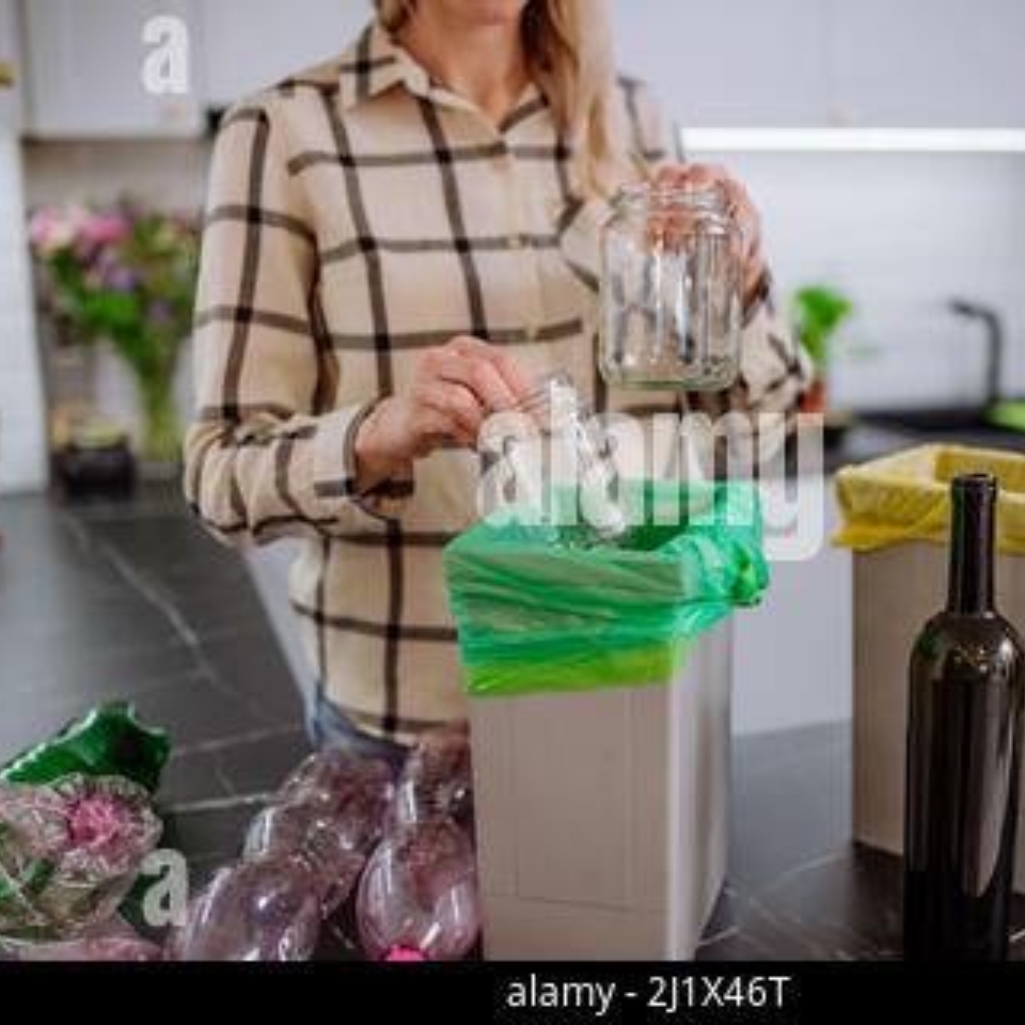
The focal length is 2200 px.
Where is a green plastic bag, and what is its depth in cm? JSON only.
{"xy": [603, 590], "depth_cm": 134.5}
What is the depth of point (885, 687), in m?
1.590
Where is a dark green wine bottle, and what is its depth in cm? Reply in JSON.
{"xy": [965, 751], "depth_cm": 140.2}
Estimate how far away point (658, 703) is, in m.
1.360
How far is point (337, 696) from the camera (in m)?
1.904
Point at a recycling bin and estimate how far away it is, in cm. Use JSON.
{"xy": [603, 725], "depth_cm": 137.4}
